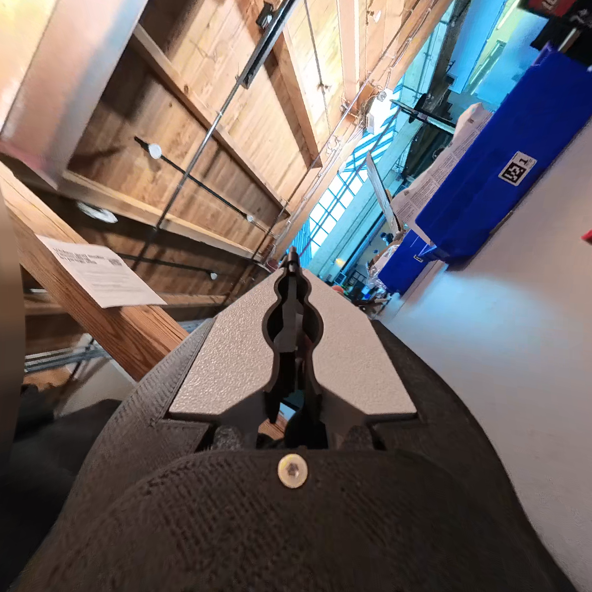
Prompt: Is the spot at pixel (372, 563) in excess of 1.9 cm from the lens?
Response: yes

Prompt: How far does the camera sit from the spot at pixel (584, 322)?
Response: 13.1 cm

Prompt: Which has more distance from the camera: the spot at pixel (91, 306) or the spot at pixel (81, 428)?
Response: the spot at pixel (91, 306)

Prompt: How far is the spot at pixel (42, 341) from where the picture was taken?
Response: 296.1 cm

